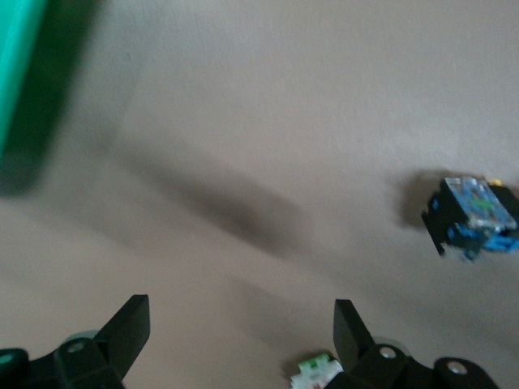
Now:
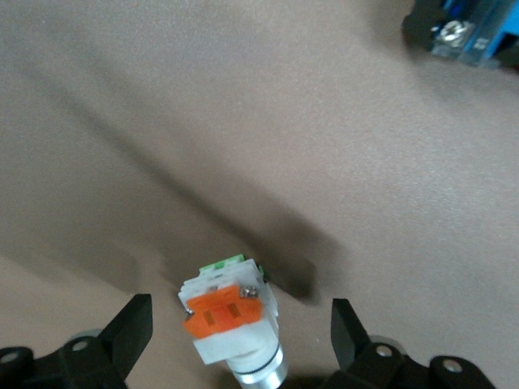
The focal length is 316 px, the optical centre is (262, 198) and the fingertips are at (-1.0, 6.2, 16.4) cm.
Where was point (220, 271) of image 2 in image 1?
[317, 370]
